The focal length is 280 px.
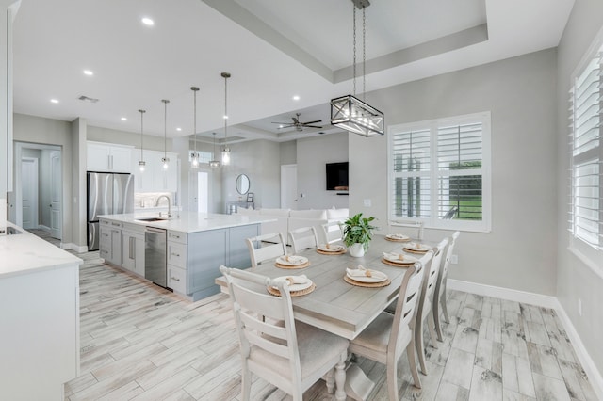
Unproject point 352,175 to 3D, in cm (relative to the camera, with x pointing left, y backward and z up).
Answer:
(-83, -450, 40)

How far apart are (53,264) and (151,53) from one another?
247 cm

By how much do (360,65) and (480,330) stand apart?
3.39m

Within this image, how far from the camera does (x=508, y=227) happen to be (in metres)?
3.32

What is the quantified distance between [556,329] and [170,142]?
8269mm

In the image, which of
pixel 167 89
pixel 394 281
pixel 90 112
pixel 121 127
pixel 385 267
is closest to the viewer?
pixel 394 281

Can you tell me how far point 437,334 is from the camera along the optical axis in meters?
2.48

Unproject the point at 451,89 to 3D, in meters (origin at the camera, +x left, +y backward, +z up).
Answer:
(-1.97, -3.64, 1.45)

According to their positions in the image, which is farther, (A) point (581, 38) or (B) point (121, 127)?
(B) point (121, 127)

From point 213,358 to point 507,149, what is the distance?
383cm

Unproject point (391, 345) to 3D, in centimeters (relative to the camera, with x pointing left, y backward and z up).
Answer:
(-50, -153, -80)

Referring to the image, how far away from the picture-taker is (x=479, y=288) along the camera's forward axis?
138 inches

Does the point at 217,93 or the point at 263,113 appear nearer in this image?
the point at 217,93

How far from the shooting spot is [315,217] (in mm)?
5953

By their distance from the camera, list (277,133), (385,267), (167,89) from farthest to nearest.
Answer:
1. (277,133)
2. (167,89)
3. (385,267)

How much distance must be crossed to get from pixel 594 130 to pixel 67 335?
394cm

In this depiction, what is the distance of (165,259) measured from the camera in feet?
11.5

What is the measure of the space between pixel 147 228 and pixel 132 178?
3.53 meters

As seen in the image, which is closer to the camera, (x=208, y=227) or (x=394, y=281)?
(x=394, y=281)

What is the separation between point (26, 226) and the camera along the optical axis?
8.75 meters

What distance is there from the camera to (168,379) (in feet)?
6.39

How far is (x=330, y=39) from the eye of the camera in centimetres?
326

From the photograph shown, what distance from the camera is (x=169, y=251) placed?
3459mm
